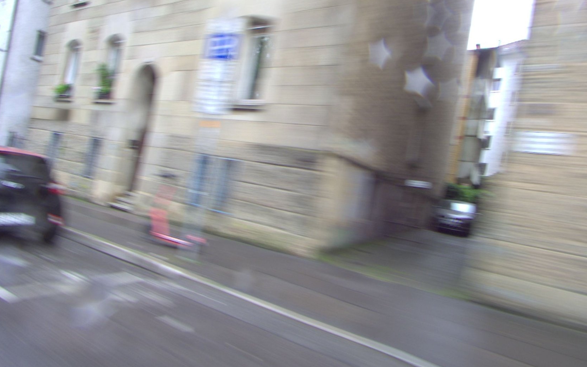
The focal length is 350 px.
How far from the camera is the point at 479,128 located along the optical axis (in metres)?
23.5

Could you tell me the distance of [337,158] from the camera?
286 inches

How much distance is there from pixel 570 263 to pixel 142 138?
10.6 m

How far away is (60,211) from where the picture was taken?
19.0ft

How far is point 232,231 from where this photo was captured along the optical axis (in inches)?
297

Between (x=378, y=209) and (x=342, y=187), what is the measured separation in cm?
260

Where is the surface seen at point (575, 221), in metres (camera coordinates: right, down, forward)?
(3.73, 0.48, 4.54)

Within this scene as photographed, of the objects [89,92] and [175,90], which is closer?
[175,90]

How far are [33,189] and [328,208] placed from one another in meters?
4.99

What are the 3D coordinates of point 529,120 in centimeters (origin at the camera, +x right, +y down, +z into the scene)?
(339, -87, 495)

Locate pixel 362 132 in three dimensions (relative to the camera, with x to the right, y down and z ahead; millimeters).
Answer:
(1638, -1144, 8195)

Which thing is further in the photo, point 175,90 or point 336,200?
point 175,90

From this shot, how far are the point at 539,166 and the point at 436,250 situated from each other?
6.15 metres

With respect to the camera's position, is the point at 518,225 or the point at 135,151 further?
the point at 135,151

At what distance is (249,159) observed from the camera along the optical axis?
25.0 feet

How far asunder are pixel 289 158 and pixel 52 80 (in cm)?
1111

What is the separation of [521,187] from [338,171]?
10.8 feet

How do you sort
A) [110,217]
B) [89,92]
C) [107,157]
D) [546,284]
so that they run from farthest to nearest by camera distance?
[89,92] → [107,157] → [110,217] → [546,284]

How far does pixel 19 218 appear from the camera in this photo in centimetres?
540

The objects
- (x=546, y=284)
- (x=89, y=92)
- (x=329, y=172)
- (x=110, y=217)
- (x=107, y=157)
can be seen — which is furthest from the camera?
(x=89, y=92)

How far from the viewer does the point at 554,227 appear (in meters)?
4.67

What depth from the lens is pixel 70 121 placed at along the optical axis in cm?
1203

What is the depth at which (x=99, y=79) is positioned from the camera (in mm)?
11292
